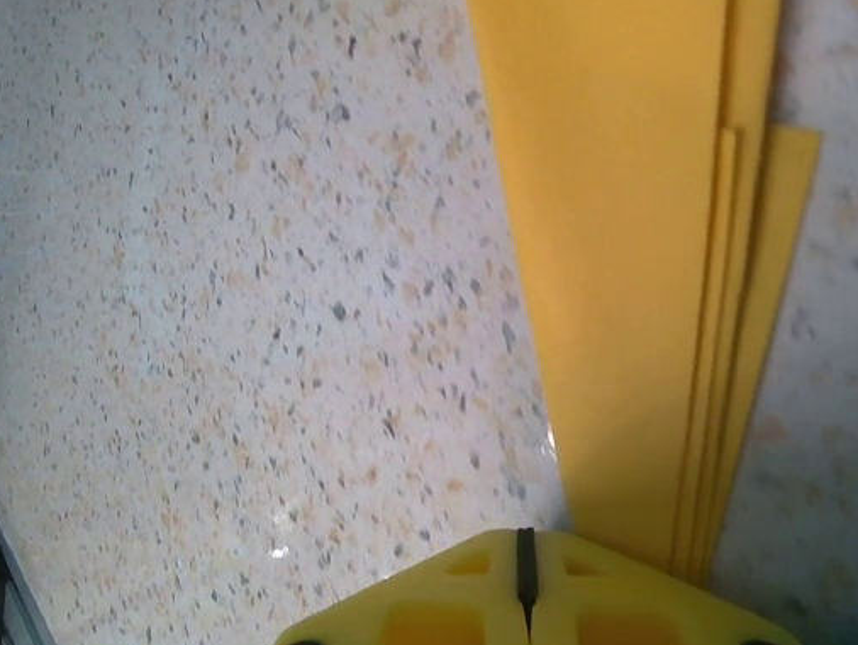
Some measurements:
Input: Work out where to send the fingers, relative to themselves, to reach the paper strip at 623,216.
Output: Approximately 1.0 cm right, 5.0 cm up and 0.6 cm forward.
